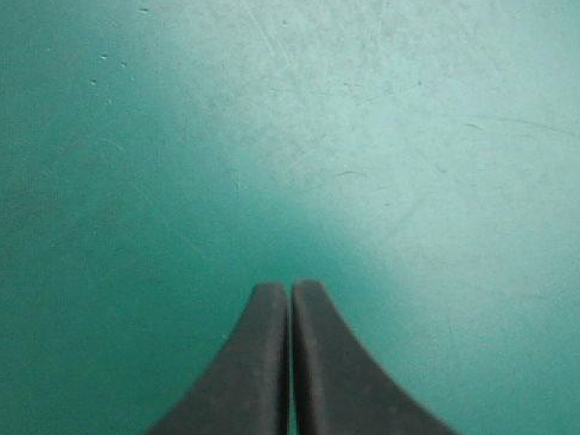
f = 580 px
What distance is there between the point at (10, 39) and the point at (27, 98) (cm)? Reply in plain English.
In the real scene, the point at (10, 39) and the point at (27, 98) are separated by 3.1 centimetres, point to point.
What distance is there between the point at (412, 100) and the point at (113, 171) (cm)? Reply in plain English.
In the real scene, the point at (412, 100) and the point at (113, 171) are separated by 14.6 centimetres, point to point.
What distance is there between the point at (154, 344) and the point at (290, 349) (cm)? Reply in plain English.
In the real scene, the point at (154, 344) and the point at (290, 349) are separated by 18.4 centimetres, point to point.
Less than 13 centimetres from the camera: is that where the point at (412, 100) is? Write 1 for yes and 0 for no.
0
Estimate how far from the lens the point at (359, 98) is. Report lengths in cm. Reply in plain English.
From the viewpoint of this photo, the point at (359, 98) is 27.5 centimetres away.
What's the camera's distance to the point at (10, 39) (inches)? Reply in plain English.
The estimated depth of the point at (10, 39) from the camera is 11.1 inches.
